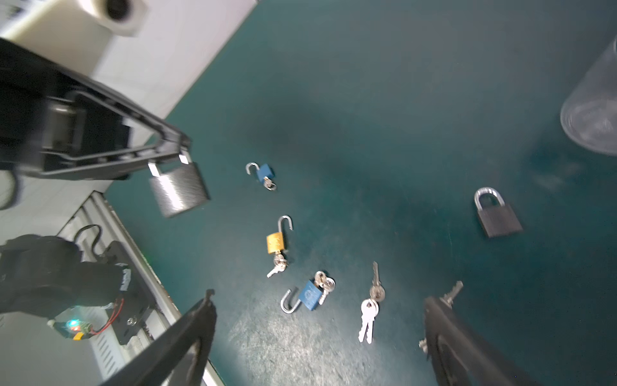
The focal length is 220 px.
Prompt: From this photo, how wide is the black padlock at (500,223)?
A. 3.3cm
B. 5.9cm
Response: A

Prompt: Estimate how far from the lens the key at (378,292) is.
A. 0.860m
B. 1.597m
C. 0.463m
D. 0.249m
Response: D

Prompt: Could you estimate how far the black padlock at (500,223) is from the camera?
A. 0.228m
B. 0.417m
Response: A

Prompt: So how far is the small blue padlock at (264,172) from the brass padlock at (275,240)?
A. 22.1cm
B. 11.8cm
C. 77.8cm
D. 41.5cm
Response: B

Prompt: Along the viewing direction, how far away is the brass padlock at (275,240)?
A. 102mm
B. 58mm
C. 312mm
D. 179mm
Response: C

